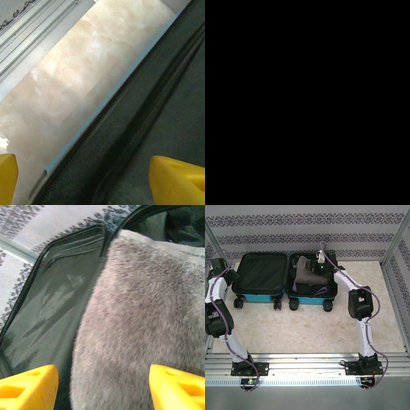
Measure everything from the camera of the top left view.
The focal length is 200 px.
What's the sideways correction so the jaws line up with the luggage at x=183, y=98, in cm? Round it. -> Best guess: 9 cm right.
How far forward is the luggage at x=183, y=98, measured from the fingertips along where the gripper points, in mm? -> 90 mm.
